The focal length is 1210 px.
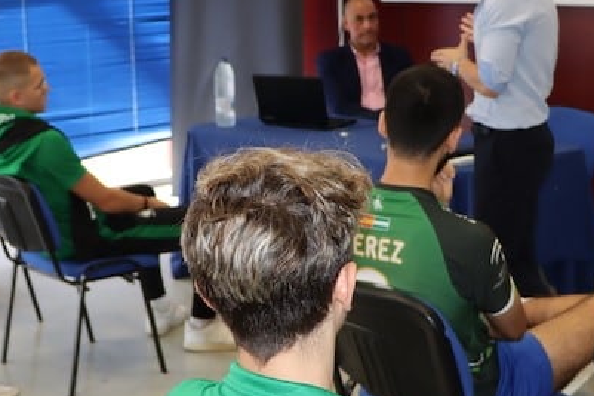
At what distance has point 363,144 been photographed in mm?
4549

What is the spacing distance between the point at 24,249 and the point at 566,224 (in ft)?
6.91

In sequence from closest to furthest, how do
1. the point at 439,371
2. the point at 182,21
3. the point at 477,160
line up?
the point at 439,371 → the point at 477,160 → the point at 182,21

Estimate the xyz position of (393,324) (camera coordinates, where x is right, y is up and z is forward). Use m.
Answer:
(0.19, -0.25, 2.41)

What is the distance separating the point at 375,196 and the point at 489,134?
5.92 feet

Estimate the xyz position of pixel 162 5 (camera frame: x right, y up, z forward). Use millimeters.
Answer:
(-906, 1293, 8198)

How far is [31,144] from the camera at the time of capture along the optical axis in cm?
409

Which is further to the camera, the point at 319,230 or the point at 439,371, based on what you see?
the point at 439,371

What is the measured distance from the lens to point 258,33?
7.09m

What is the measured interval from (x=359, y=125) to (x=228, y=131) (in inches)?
21.1

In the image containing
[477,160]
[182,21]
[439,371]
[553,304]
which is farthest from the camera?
[182,21]

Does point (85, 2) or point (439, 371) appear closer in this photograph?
point (439, 371)

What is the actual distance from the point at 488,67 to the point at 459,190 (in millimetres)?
698

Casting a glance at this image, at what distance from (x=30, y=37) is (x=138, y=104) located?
921 mm

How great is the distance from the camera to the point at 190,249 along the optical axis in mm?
1394

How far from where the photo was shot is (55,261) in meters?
4.12

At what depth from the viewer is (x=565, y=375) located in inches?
107

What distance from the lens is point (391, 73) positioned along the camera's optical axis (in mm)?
5786

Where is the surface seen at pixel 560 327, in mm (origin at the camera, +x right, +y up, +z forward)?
(604, -295, 2753)

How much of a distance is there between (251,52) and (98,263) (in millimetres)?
3212

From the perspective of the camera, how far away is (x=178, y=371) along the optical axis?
14.1ft

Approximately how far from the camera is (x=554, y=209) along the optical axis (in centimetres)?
474
